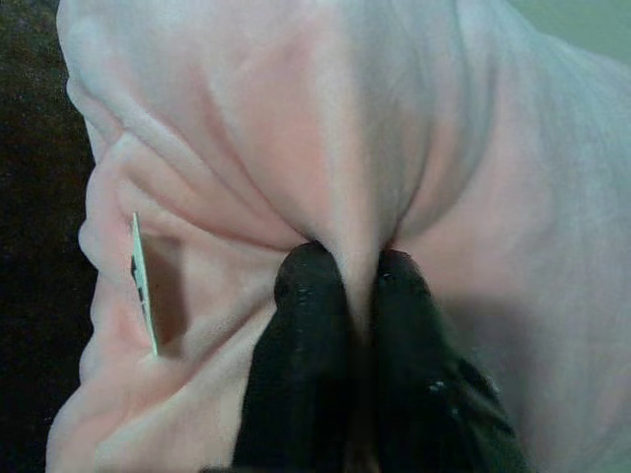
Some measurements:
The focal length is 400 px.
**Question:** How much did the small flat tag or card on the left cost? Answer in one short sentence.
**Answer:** The photo can't show what it cost.

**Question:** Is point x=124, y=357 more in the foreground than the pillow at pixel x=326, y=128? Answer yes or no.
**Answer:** no

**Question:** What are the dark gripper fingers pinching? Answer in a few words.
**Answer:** A fold of soft pink fabric

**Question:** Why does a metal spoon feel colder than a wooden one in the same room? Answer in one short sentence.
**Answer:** Metal conducts heat away from your hand faster than wood does.

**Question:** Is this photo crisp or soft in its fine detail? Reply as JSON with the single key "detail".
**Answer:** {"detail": "soft"}

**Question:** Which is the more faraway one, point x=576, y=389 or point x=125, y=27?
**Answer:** point x=576, y=389

